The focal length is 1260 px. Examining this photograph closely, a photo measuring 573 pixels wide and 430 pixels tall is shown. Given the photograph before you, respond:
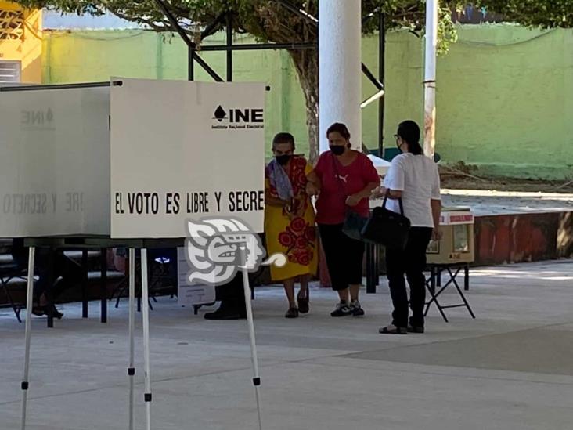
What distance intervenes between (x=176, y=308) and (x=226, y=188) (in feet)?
21.8

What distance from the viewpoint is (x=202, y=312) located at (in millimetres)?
12766

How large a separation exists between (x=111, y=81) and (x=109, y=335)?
5.38 m

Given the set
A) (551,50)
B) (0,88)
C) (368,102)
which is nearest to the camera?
(0,88)

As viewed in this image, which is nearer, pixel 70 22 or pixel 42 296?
pixel 42 296

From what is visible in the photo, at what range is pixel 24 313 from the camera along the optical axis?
12.6m

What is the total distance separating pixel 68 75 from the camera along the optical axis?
36281mm

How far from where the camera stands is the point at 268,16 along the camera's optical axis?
73.4ft

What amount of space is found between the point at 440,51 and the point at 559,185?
7.98 meters

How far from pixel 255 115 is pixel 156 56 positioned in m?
29.3

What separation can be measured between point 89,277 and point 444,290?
4.04m

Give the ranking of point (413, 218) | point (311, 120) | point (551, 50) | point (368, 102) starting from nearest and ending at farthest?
1. point (413, 218)
2. point (368, 102)
3. point (311, 120)
4. point (551, 50)

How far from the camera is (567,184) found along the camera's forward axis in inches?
1232

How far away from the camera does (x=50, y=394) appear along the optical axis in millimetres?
8469

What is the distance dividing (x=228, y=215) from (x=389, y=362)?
139 inches

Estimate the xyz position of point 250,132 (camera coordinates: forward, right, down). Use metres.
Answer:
(6.61, -0.19, -0.43)

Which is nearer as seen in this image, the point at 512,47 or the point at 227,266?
the point at 227,266

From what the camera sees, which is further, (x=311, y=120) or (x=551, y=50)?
(x=551, y=50)

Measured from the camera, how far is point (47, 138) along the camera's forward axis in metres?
6.79

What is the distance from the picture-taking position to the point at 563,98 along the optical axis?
32.4 meters

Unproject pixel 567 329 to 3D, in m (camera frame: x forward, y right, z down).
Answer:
(11.64, 2.60, 1.06)

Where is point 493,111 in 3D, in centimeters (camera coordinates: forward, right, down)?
(3328, 548, -273)

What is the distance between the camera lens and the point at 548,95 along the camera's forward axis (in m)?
32.5
